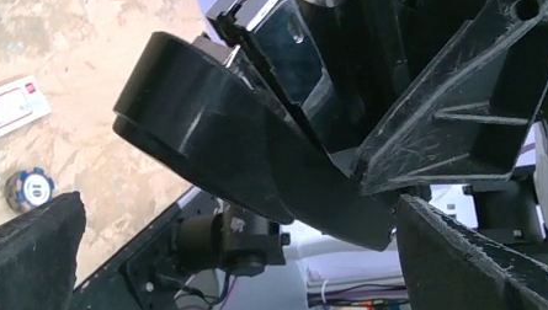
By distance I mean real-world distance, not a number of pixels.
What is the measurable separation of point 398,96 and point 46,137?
0.422 meters

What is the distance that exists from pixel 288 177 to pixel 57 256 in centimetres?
6.1

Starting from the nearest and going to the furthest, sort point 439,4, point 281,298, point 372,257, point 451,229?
point 451,229
point 439,4
point 281,298
point 372,257

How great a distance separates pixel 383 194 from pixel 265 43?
86mm

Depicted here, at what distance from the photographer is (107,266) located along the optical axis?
0.536m

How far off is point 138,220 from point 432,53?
0.452m

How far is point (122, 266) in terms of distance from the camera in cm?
54.9

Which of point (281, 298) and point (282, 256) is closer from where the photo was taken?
point (282, 256)

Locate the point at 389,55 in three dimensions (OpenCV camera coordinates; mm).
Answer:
(33, -29, 151)

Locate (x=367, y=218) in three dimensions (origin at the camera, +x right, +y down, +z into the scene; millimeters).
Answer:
(32, 22, 185)

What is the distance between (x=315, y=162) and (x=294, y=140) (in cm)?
1.4

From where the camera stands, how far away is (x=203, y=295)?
2.052ft

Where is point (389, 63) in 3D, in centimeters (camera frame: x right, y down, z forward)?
(3.4, -2.7, 15.4)

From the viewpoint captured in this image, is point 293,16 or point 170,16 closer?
point 293,16

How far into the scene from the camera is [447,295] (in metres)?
0.110

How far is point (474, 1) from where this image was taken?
0.669ft

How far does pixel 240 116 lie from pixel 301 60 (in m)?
0.027

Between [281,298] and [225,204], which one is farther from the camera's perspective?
[281,298]

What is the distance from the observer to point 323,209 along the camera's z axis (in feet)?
0.529

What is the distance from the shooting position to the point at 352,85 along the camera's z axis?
162mm

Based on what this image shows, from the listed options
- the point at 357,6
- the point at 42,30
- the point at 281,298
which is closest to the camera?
the point at 357,6

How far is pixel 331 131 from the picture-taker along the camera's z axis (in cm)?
15.6

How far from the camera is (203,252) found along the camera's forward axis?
1.979 feet
